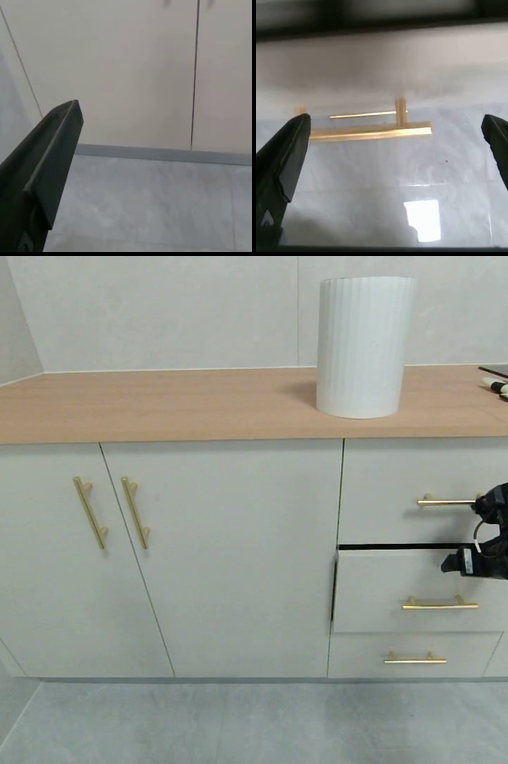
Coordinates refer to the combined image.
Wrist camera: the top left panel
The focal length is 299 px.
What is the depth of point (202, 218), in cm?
83.6
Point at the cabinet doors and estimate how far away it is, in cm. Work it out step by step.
Location: (108, 35)
Edge pixels: (18, 50), (194, 50)
Span in the image = 194 - 18 = 176 px
Real span ~ 39.9 cm
Distance = focal length * real span / span in the image = 299 * 39.9 / 176 = 67.8 cm
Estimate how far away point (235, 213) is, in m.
0.843
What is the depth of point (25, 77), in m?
0.726
